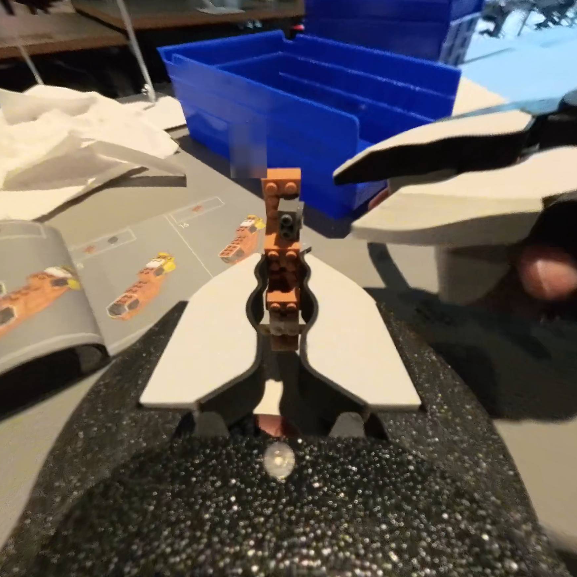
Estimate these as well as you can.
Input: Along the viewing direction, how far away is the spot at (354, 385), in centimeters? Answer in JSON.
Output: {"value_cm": 6.8}
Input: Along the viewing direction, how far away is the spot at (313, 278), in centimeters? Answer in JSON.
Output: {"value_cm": 10.7}
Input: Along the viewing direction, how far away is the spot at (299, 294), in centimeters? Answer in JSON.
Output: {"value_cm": 12.8}
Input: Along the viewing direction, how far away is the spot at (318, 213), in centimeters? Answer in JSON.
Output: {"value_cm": 28.6}
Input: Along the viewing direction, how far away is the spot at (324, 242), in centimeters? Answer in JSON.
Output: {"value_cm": 25.8}
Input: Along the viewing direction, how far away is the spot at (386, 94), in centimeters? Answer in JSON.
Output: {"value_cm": 34.5}
